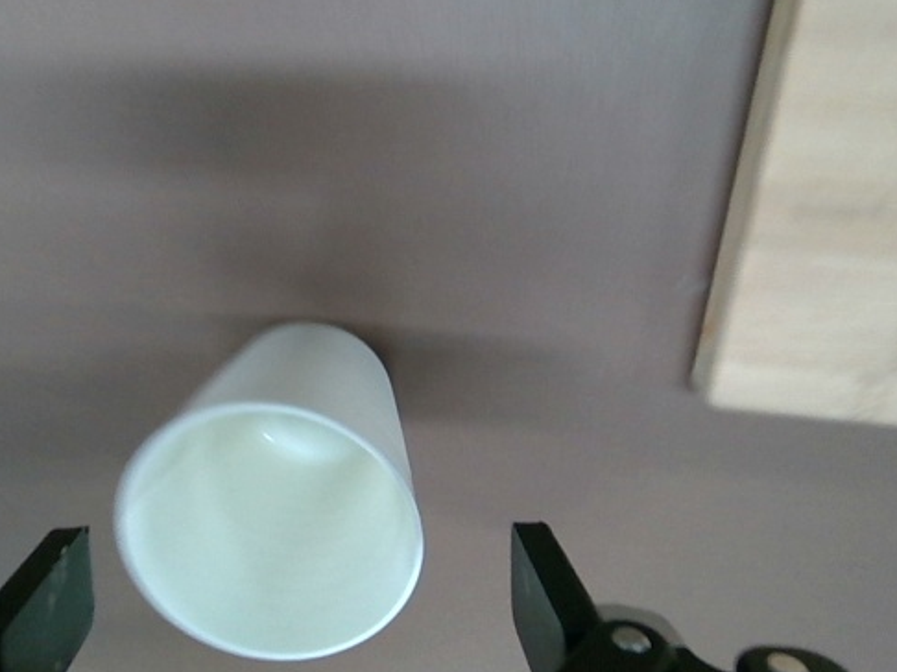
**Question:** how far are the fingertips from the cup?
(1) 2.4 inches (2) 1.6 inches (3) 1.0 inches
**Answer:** (1)

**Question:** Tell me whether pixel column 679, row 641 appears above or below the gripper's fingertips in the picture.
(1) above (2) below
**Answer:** (2)

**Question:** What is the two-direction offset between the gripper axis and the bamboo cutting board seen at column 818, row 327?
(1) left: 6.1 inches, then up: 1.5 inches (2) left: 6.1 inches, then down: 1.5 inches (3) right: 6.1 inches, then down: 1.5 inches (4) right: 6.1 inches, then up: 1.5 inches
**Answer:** (4)

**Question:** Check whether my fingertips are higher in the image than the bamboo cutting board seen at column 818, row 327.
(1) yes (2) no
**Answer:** (2)

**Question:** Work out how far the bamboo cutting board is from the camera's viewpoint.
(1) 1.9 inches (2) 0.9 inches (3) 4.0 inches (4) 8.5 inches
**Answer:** (4)

